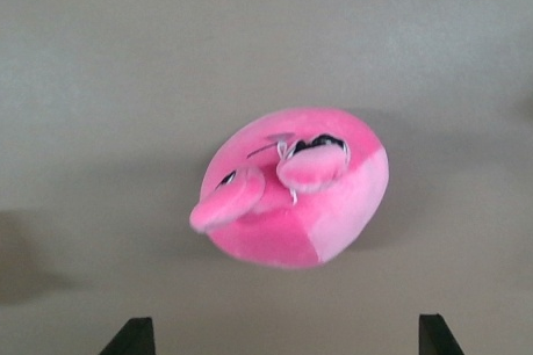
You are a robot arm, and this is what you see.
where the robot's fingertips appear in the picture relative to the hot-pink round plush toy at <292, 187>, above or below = below
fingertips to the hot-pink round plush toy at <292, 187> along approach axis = 16.4cm
